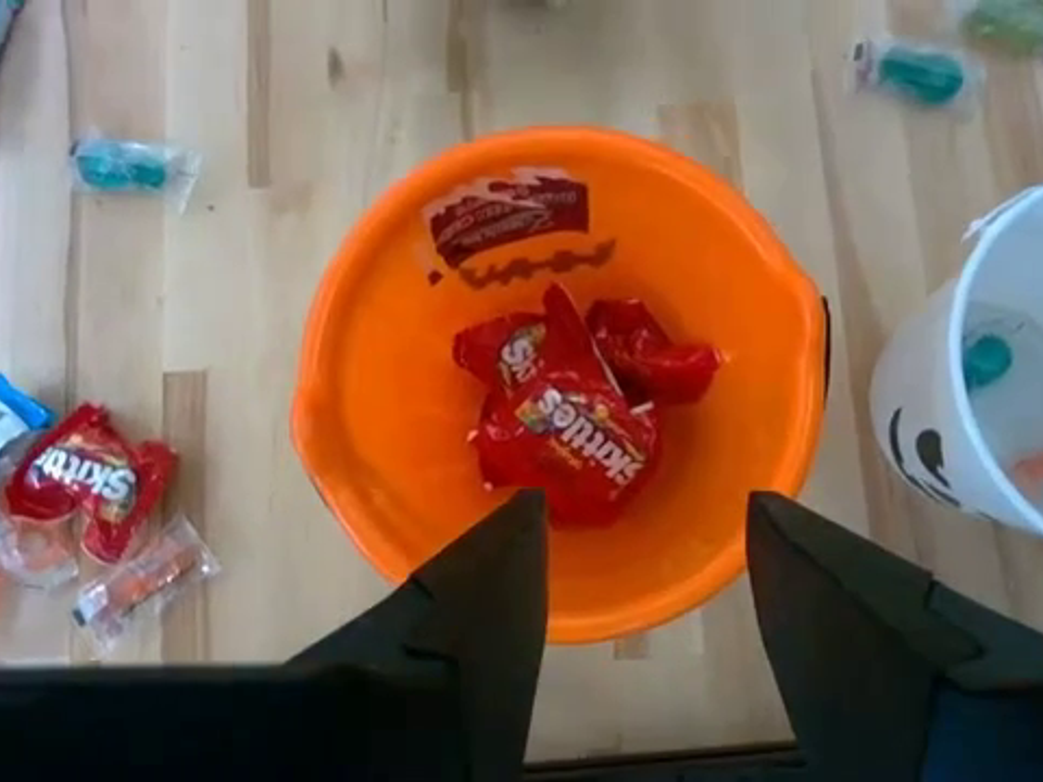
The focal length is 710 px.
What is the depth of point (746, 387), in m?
0.267
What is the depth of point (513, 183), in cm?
24.7
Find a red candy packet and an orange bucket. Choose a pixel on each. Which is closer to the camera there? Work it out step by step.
Red candy packet: pixel (98, 476), depth ≈ 32.0 cm
Orange bucket: pixel (670, 242), depth ≈ 26.8 cm
Depths: 26.8 < 32.0
Closer to the camera: orange bucket
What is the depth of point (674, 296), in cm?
29.9
